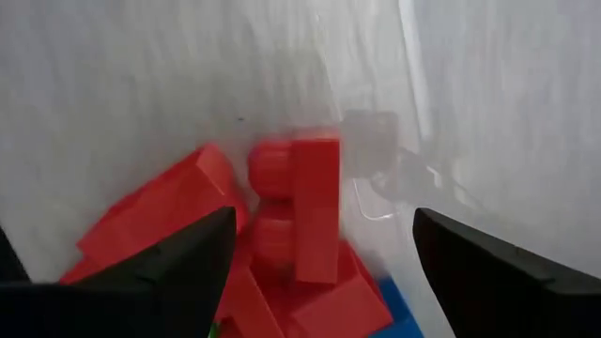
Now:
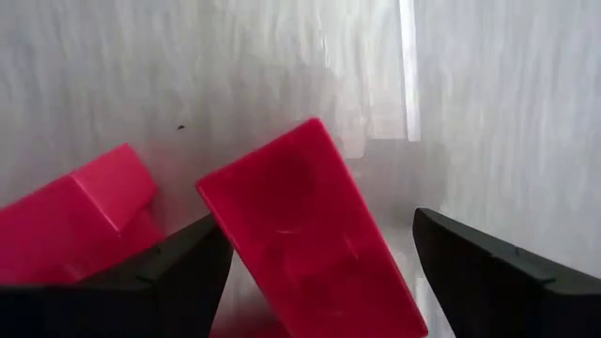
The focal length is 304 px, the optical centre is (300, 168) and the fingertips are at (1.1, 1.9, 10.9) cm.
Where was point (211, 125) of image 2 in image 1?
[262, 116]
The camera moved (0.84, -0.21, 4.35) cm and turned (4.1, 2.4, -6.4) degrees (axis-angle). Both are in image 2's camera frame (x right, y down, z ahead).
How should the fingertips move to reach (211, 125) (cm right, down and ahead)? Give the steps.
In image 1: (262, 116)
Lens distortion: small
With the camera's turn undone = (262, 116) rotated by (-4.1, -2.4, 6.4) degrees = (254, 133)
Parallax in x = 254 - 211 = 43 px
Pixels from centre = 254 - 300 = -46 px
Depth = (focal length × move right - pixels from centre × move ahead) / parallax = (304 × 0.84 - (-46) × 4.35) / 43 = (255.36 - (-200.1)) / 43 = 455.46 / 43 = 10.6 cm
Right of the camera = (x - centre x) × depth / focal length = (211 - 300) × 10.6 / 304 = -3.1 cm
Down from the camera = (y - centre y) × depth / focal length = (125 - 168) × 10.6 / 304 = -1.5 cm
Offset = (right, down, depth) - fingertips = (-3.1, -1.5, 10.6) - (1.1, 1.9, 10.9) = (-4.2, -3.4, -0.3) cm
Is that point where the fingertips would close? no
